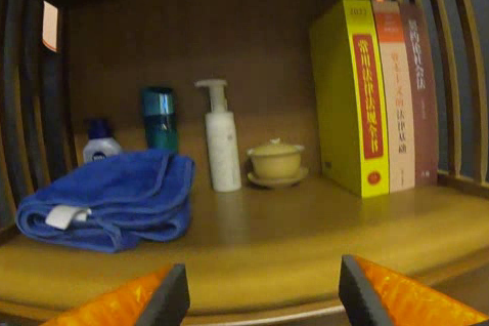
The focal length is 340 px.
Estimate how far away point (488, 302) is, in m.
0.203
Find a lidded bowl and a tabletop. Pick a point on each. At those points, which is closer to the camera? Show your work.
Lidded bowl: pixel (276, 162), depth ≈ 46.7 cm
Tabletop: pixel (292, 254), depth ≈ 26.2 cm
Depths: 26.2 < 46.7
Answer: tabletop
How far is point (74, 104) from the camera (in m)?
0.505
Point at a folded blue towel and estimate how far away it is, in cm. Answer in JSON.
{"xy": [113, 203], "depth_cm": 29.7}
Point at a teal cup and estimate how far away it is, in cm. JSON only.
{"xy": [159, 118], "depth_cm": 48.1}
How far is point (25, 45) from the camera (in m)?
0.366
